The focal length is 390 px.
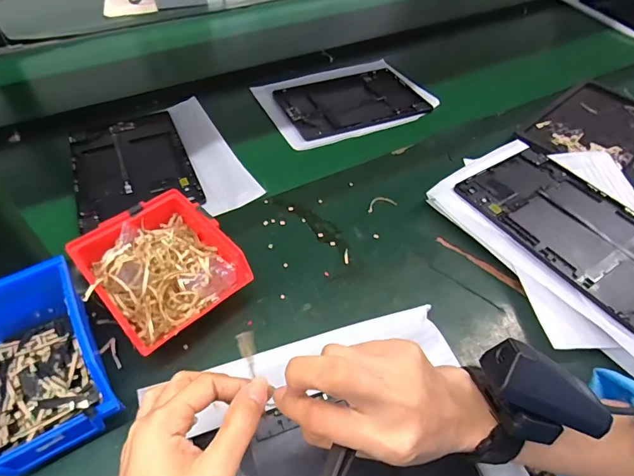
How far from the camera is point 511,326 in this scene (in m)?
0.412

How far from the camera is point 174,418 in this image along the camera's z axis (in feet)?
0.690

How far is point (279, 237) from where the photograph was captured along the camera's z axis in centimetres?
46.7

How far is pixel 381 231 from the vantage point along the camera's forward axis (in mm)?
483

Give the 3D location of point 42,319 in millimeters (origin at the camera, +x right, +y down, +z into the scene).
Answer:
(-268, 80, 370)

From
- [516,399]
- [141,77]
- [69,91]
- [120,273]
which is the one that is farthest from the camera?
[141,77]

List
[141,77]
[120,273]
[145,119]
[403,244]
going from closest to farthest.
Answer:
[120,273] → [403,244] → [145,119] → [141,77]

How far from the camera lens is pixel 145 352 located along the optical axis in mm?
323

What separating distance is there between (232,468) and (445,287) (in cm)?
30.6

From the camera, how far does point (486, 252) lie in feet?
1.514

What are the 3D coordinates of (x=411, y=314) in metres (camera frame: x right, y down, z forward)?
(0.091, 0.074, 0.389)

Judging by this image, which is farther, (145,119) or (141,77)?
(141,77)

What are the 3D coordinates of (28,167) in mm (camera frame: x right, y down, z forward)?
(-652, -159, 856)

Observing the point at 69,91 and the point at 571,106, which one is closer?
the point at 571,106

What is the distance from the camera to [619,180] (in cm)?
53.0

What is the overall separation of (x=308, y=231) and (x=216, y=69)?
78.3 cm

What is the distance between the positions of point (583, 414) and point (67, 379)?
377 millimetres

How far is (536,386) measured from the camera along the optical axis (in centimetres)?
23.2

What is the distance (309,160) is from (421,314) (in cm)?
29.3

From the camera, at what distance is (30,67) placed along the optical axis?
825 mm

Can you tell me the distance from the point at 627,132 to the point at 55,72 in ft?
3.658

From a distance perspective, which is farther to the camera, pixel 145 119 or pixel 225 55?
pixel 225 55

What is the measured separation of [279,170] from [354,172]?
108 mm
